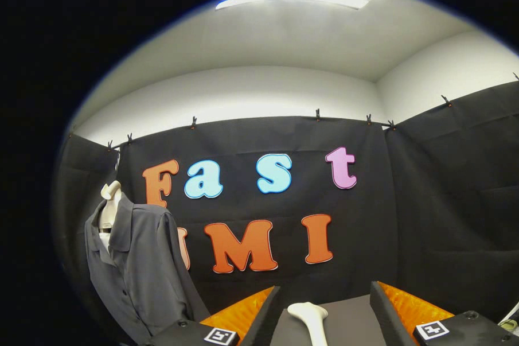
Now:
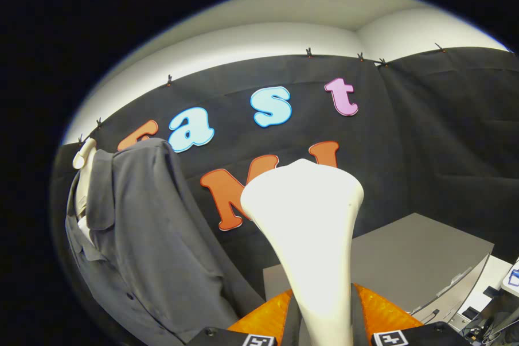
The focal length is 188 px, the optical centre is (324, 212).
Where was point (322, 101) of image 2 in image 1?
[322, 171]
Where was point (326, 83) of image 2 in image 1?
[327, 153]
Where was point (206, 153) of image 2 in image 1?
[212, 206]
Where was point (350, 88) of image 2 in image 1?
[351, 158]
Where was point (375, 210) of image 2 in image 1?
[359, 282]
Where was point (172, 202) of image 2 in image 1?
[165, 254]
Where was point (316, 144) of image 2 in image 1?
[309, 216]
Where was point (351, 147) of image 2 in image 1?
[344, 221]
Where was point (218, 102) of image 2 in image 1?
[229, 161]
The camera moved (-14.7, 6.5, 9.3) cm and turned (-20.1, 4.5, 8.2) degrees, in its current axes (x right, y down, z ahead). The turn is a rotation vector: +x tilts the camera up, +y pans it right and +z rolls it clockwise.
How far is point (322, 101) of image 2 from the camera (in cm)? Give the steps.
Same point in image 1: (322, 171)
Lens distortion: too large to triangulate
Depth by eye ≈ 86.5 cm
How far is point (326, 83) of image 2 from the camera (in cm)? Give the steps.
Same point in image 1: (327, 153)
Lens distortion: too large to triangulate
Depth by eye ≈ 84.1 cm
